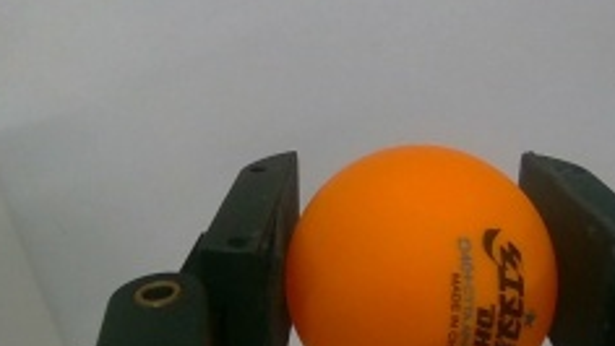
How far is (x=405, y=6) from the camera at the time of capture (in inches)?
11.81

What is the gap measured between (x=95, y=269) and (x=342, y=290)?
0.17 metres

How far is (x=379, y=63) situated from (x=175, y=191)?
0.382ft

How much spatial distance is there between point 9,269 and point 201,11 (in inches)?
6.27

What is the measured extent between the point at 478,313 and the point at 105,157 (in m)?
0.21

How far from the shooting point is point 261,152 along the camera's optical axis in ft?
0.84

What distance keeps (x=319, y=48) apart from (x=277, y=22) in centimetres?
2.6

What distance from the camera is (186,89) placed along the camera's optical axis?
0.884 ft

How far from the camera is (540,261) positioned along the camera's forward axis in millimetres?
83

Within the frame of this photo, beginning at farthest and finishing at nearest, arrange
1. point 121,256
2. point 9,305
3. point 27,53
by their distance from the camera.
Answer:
point 27,53
point 121,256
point 9,305

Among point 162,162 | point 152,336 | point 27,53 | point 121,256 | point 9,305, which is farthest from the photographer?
point 27,53

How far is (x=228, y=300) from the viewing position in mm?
78

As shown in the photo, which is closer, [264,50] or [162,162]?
[162,162]

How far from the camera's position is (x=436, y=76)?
0.916 feet

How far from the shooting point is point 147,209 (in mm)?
241

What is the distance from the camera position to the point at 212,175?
0.817 ft

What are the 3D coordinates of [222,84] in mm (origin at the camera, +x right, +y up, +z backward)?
(-39, 41, -271)

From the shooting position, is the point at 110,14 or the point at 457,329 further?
the point at 110,14

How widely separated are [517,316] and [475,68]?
0.735 ft

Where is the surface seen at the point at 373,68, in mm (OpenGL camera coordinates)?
(33, 51, -280)

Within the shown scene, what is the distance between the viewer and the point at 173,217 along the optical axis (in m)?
0.24

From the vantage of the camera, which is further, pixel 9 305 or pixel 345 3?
pixel 345 3

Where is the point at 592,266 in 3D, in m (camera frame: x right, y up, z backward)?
(0.040, -0.013, -0.076)
